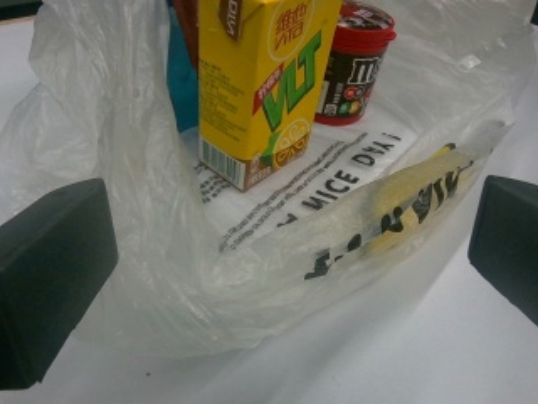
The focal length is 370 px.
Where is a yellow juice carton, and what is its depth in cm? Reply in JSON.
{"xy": [264, 37], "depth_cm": 16.4}
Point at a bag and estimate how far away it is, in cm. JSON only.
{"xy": [194, 300], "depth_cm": 12.3}
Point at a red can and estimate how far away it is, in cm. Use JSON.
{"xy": [363, 36], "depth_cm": 23.8}
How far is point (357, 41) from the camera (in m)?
0.240
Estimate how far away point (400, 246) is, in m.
0.174
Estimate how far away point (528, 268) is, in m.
0.072
